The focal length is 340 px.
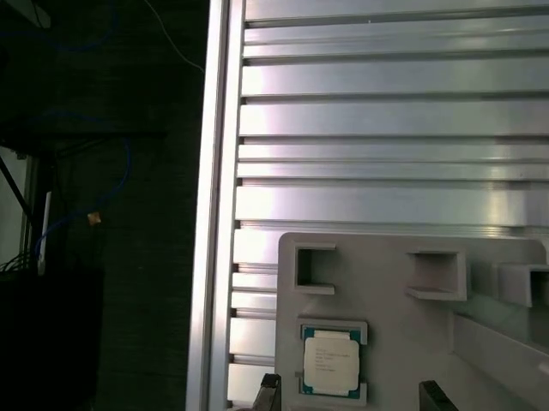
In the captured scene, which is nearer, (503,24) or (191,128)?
(503,24)

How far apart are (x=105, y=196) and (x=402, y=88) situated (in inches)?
46.72

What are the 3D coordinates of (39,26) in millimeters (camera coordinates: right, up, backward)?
(-895, 697, -1273)

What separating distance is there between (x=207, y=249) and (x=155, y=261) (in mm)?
988

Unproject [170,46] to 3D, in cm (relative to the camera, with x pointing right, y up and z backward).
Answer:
(-39.3, 61.4, -126.1)

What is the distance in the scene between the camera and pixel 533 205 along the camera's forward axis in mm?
300

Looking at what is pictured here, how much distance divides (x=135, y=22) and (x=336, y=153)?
130.9 cm

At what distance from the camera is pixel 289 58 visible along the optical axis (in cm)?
31.4

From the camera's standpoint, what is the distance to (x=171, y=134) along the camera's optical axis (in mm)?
1236

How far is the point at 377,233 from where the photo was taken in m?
0.299

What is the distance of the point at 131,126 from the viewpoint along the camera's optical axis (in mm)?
1248

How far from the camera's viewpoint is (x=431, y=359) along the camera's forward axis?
0.294 meters

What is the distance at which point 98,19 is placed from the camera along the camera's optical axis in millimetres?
1277

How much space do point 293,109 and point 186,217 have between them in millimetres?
966

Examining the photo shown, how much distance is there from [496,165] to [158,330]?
1.177 meters

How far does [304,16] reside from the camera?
31.5cm

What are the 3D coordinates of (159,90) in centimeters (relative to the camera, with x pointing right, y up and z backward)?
(-43.0, 44.6, -125.1)

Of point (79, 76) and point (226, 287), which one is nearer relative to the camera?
point (226, 287)

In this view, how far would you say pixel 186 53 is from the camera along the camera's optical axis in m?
1.258

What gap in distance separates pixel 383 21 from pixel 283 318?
0.284 meters

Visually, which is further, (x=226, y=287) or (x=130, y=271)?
(x=130, y=271)
